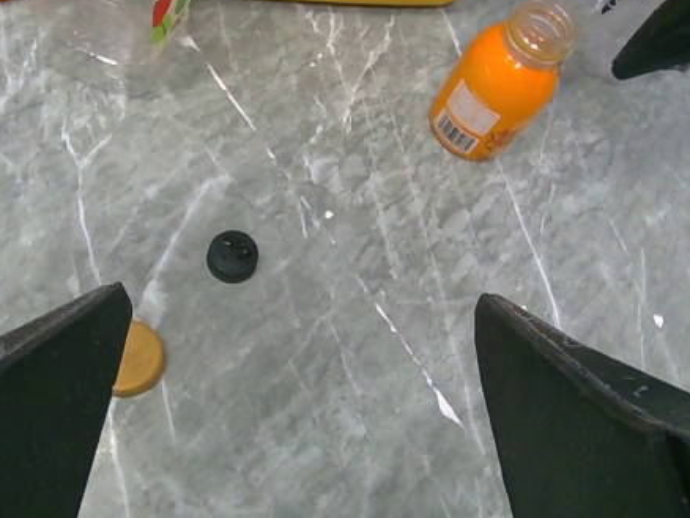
depth to the gold cap at pixel 139,359: 324 mm
distance from the gold cap at pixel 139,359 to the spot at 588,16: 479 mm
the spot at 588,16 vs the spot at 81,16 nearer: the spot at 81,16
camera range to the spot at 473,362: 389 mm
depth at the spot at 122,216: 363 mm
the spot at 383,414 depth: 362 mm
dist the spot at 383,414 to the spot at 255,435: 75 mm
